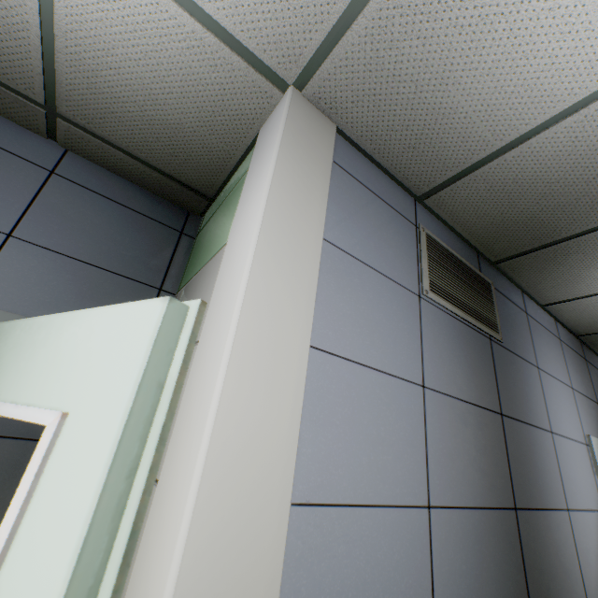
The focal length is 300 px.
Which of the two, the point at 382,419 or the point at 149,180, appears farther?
the point at 149,180

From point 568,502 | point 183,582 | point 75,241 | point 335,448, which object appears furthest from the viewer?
point 568,502

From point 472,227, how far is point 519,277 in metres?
0.86

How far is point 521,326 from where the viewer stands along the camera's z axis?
2.50 meters

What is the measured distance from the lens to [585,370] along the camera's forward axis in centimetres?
333

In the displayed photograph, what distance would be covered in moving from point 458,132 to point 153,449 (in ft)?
5.98

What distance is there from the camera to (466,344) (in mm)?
1825

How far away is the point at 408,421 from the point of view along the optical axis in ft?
4.28

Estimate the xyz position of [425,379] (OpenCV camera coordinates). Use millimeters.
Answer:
(621, 396, 1467)

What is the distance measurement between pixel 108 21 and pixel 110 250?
1.17 metres

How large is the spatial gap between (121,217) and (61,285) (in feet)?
1.94

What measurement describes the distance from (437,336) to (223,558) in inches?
54.7

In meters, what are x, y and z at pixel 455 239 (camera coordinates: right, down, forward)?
(1.13, -0.43, 2.17)

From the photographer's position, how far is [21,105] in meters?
1.70

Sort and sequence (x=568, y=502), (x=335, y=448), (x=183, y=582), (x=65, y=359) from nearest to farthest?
(x=183, y=582), (x=65, y=359), (x=335, y=448), (x=568, y=502)

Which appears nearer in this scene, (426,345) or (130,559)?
(130,559)

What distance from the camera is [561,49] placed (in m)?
1.17

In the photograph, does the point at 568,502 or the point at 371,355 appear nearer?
the point at 371,355

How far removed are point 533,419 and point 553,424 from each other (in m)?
0.40

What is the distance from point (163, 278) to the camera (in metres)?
2.09

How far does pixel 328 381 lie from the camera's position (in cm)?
110

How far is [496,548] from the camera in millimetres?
1432

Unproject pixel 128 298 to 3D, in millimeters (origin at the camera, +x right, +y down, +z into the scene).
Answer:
(-1095, -3, 1920)
